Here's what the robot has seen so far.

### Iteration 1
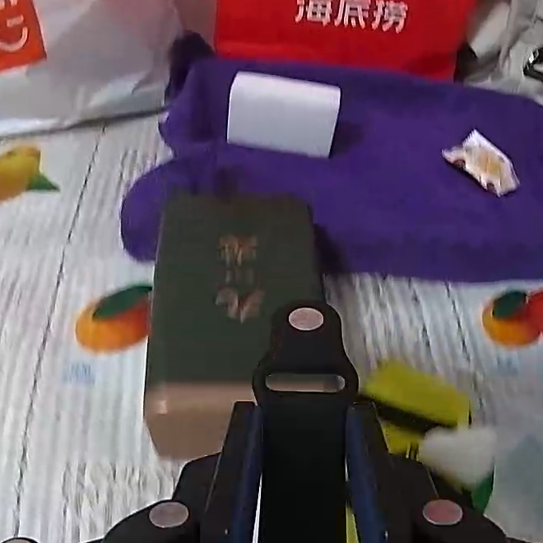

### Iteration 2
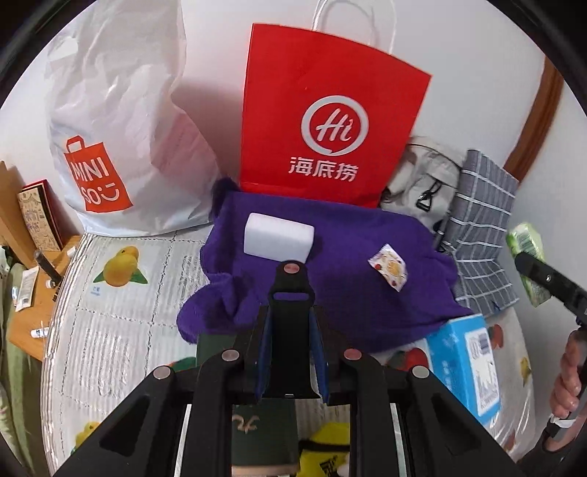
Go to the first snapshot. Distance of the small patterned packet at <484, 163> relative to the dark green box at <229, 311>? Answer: Looks like 283mm.
